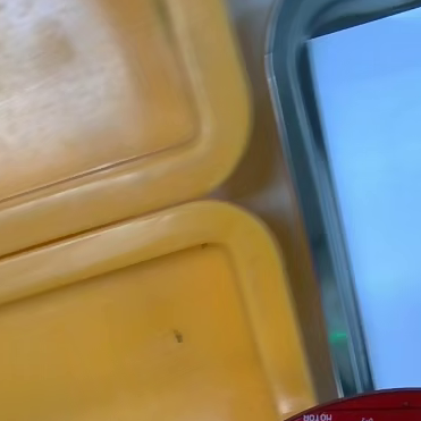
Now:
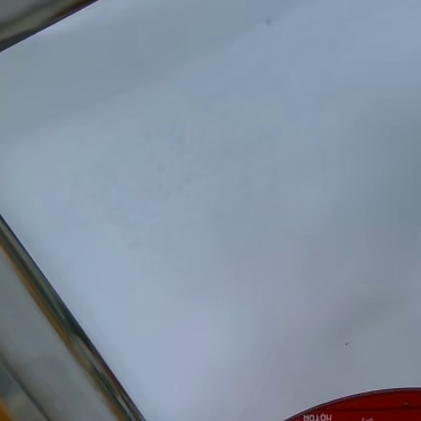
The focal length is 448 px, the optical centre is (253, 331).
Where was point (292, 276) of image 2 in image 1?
out of view
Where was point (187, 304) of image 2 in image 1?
[412, 220]
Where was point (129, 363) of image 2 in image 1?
[360, 254]
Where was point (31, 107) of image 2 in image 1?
[364, 63]
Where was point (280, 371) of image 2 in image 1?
out of view
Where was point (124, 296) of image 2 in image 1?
[374, 205]
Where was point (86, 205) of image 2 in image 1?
[374, 136]
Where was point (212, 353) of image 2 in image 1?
[416, 259]
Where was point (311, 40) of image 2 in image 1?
out of view
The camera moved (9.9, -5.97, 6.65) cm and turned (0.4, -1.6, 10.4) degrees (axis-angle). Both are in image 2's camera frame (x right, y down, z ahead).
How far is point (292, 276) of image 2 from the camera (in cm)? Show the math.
In image 1: out of view, so can't triangulate
Depth by eye ≈ 15.9 cm
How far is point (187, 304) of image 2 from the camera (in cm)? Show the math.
In image 1: (412, 220)
Lens distortion: small
With the camera's turn undone = (412, 220) rotated by (-0.4, 1.6, -10.4) degrees = (403, 194)
Parallax in x = 403 - 187 = 216 px
Pixels from centre = 403 - 253 = 150 px
Depth = (focal length * move right - pixels from centre * move ahead) / parallax = (448 * 9.9 - 150 * 6.65) / 216 = (4435.2 - 997.5) / 216 = 3437.7 / 216 = 15.9 cm
